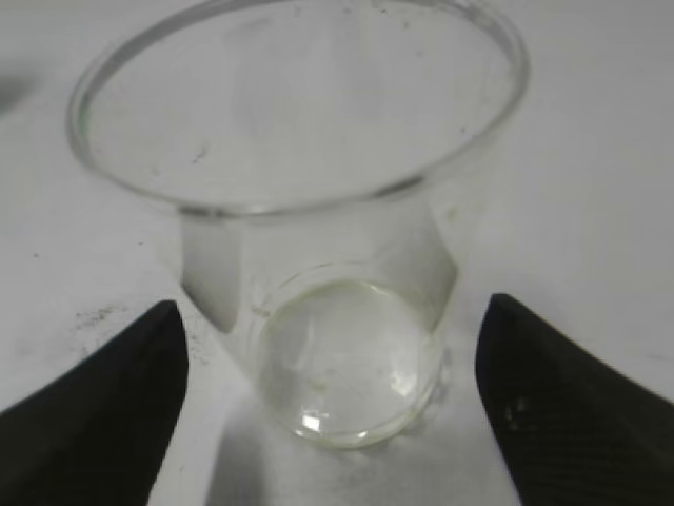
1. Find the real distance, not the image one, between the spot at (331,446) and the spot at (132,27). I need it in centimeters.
about 29.1 centimeters
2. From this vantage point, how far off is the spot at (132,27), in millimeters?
about 320 millimeters
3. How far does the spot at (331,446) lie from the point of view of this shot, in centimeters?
about 12.9 centimeters
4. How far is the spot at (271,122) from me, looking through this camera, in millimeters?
about 233 millimeters
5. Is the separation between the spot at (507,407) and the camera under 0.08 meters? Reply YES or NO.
NO
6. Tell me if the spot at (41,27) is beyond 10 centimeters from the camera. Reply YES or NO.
YES
